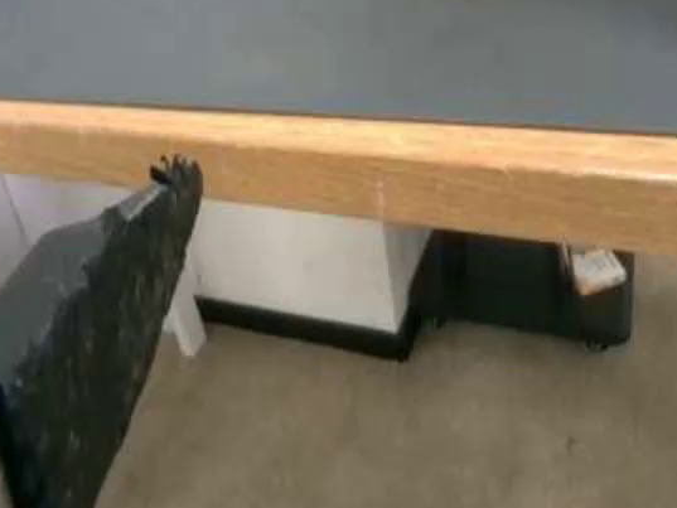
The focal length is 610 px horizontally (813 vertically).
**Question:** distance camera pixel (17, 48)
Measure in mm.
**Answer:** 389 mm

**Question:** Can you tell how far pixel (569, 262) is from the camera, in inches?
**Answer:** 47.4 in

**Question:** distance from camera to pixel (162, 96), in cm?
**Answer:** 29.4 cm

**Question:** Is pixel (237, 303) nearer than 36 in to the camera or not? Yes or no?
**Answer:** no

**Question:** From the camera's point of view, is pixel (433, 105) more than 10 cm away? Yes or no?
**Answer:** yes

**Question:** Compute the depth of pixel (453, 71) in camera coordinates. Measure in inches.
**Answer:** 9.9 in

